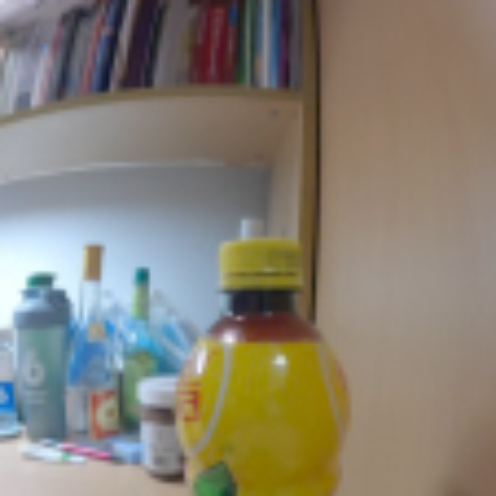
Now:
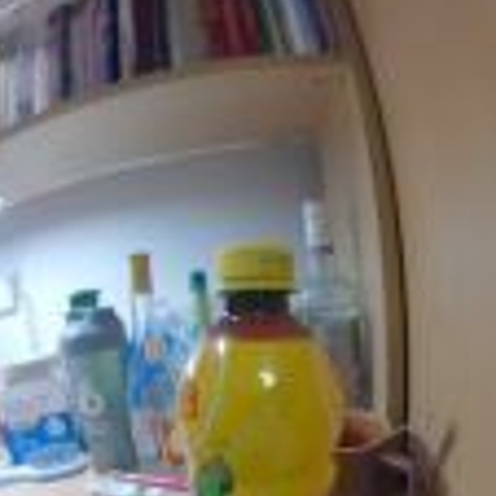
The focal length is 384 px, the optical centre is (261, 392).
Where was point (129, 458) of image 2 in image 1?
[60, 429]
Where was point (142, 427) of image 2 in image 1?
[75, 401]
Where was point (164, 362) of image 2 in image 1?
[102, 344]
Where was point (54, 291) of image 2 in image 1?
[15, 272]
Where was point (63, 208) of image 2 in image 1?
[36, 196]
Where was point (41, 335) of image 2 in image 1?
out of view
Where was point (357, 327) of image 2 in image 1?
hidden
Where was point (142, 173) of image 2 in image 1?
[111, 175]
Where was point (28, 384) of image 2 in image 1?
out of view
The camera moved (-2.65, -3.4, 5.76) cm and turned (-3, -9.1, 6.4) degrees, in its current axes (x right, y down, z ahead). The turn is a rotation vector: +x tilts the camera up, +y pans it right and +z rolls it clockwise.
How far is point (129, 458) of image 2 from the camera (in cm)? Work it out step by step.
Same point in image 1: (60, 429)
Lens distortion: too large to triangulate
Depth by eye: about 49.6 cm
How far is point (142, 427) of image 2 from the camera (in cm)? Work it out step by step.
Same point in image 1: (75, 401)
Lens distortion: too large to triangulate
Depth by eye: about 45.6 cm
